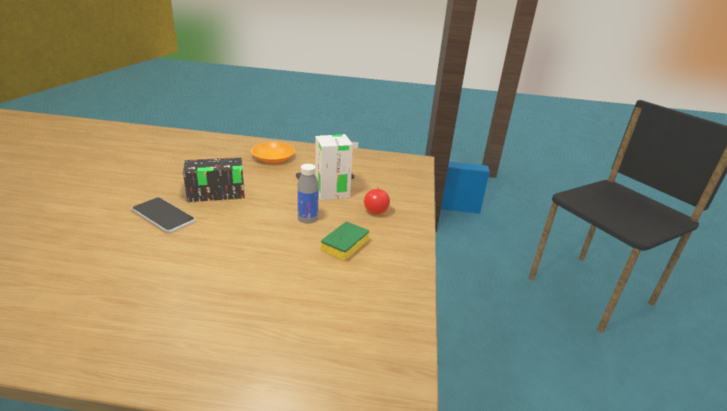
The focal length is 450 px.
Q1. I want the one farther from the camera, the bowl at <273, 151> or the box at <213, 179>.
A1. The bowl.

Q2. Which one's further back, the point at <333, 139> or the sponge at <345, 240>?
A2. The point at <333, 139>.

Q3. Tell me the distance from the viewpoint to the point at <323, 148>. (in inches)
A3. 41 inches.

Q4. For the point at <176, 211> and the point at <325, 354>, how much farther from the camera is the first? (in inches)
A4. 12 inches.

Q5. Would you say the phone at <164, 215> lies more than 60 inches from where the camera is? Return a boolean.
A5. False

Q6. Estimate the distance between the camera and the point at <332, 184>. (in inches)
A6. 43 inches.

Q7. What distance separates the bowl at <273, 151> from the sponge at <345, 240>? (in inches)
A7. 21 inches.

